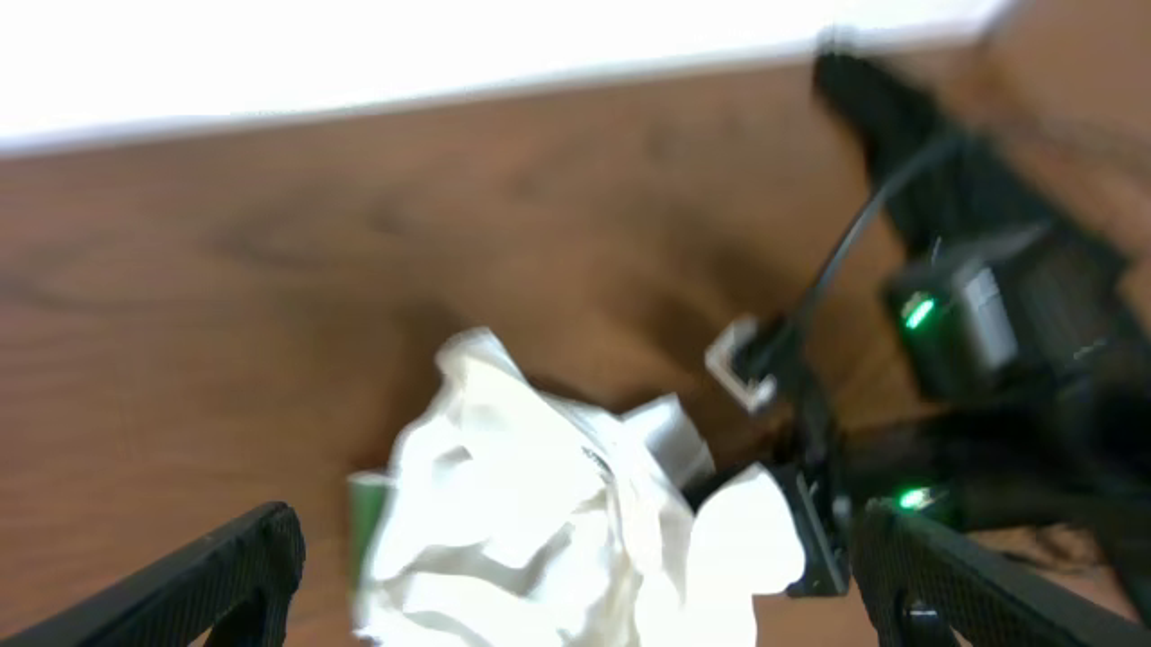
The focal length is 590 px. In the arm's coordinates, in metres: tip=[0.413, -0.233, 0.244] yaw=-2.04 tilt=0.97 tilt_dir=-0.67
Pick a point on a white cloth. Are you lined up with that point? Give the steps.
White cloth: pixel (542, 549)
Where the gripper would land if it went straight down: (446, 598)
Error right in the image ≈ 0.047 m
Error up in the image ≈ 0.025 m
Image right, in the arm's axes = (cos(yaw), sin(yaw)) = (cos(-2.04), sin(-2.04)) = (-0.452, -0.892)
Image up, in the arm's axes = (-sin(yaw), cos(yaw)) = (0.892, -0.452)
Move = error right × image right + error up × image up = 0.047 × (-0.452, -0.892) + 0.025 × (0.892, -0.452) = (0.001, -0.053) m
Target = tip + move = (0.413, -0.233) + (0.001, -0.053) = (0.414, -0.286) m
Distance to move = √(0.001² + (-0.053)²) = 0.053 m
Lined up (within 0.02 m)? 0.053 ≥ 0.02, so no
